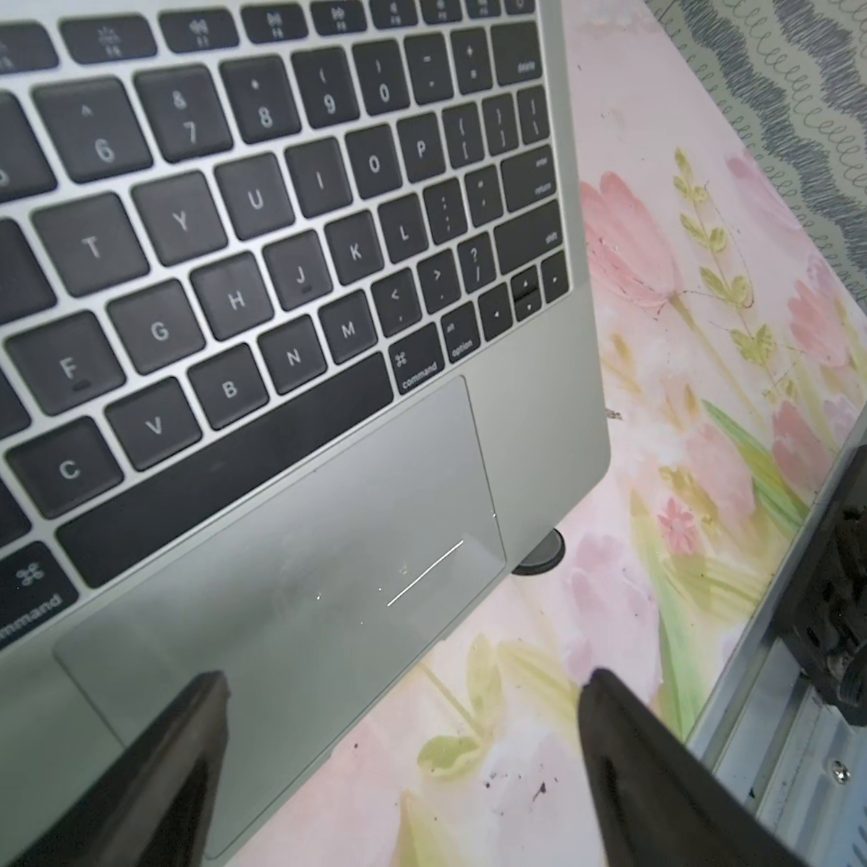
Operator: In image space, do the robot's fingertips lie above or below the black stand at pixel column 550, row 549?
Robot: below
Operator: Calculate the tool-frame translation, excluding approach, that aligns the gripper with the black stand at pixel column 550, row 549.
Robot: 6.5 centimetres right / 5.7 centimetres down
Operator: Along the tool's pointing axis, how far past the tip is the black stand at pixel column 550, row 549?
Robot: 10.7 centimetres
